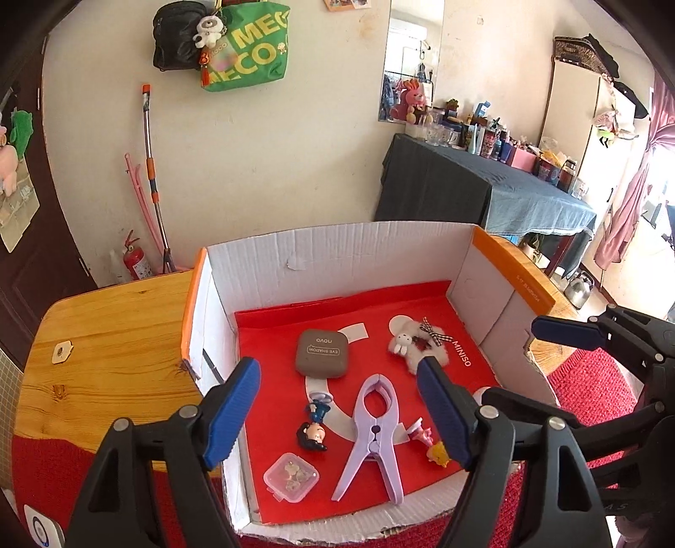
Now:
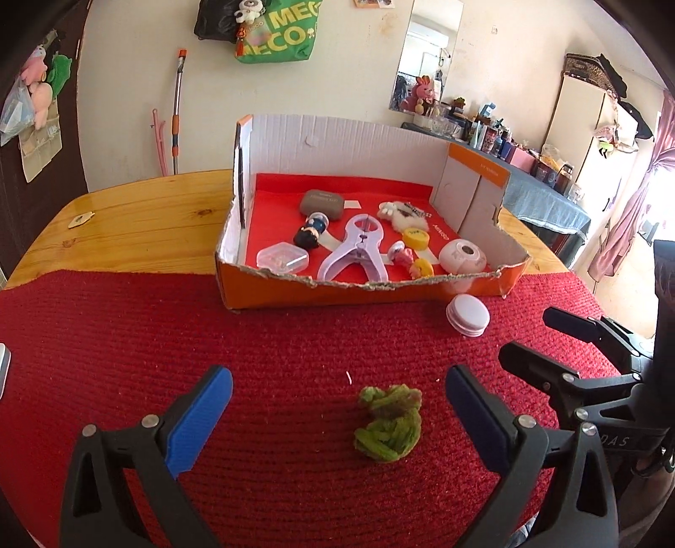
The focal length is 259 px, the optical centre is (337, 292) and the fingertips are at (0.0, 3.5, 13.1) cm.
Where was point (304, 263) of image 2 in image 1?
[315, 480]
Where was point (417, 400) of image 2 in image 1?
out of view
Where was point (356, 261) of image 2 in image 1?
[370, 460]
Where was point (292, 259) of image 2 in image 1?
[302, 471]
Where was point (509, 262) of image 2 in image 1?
[537, 397]
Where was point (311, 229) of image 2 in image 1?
[315, 430]
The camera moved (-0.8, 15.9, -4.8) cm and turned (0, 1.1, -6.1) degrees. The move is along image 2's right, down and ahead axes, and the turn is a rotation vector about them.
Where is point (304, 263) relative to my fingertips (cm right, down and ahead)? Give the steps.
In image 1: (315, 480)
Lens distortion: too large to triangulate
Estimated depth ≈ 20.0 cm
Right of the camera = (x − centre x) × depth / focal length = (304 − 337) × 20.0 / 259 = -2.5 cm
Down from the camera = (y − centre y) × depth / focal length = (263 − 292) × 20.0 / 259 = -2.2 cm
From the fingertips = (right, down, depth) − fingertips = (-2.5, -2.2, 20.0) − (0.0, 3.5, 13.1) = (-2.5, -5.7, 6.9) cm
Between the fingers? no
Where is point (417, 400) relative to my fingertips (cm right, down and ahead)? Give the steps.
In image 1: out of view, so can't triangulate
Estimated depth ≈ 12.2 cm
Right of the camera ≈ 4.2 cm
Down from the camera ≈ 5.6 cm
From the fingertips = (right, down, depth) − fingertips = (4.2, 5.6, 12.2) − (0.0, 3.5, 13.1) = (4.2, 2.1, -0.9) cm
Between the fingers? maybe
